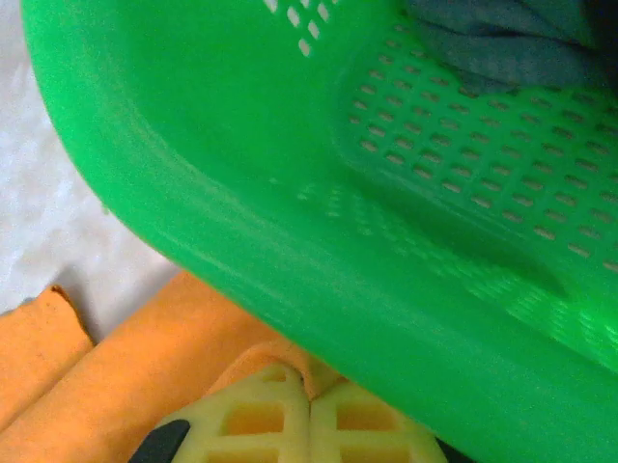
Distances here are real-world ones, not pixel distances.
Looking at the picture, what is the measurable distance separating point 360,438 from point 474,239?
0.094 metres

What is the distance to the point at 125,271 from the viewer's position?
0.583 feet

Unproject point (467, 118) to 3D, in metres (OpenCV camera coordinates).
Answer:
(0.058, -0.043, 0.138)

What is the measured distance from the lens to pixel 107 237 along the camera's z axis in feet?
0.595

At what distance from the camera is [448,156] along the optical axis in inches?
5.44

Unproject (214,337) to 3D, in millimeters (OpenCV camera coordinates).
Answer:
(-36, 39, 144)

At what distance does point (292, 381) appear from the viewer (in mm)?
78

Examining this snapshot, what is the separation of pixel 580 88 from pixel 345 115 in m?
0.082

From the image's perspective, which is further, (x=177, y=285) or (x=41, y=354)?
(x=41, y=354)

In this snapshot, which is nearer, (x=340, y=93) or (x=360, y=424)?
(x=360, y=424)

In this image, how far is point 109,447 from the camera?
0.459 ft

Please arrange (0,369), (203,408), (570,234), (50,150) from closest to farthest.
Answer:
1. (203,408)
2. (570,234)
3. (0,369)
4. (50,150)

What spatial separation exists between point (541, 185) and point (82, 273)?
7.92 inches

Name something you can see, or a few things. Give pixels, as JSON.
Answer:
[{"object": "green basket", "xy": [289, 194]}]

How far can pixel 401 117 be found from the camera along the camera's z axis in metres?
0.143

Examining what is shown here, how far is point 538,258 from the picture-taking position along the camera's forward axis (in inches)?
5.05

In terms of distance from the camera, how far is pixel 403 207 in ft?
0.453
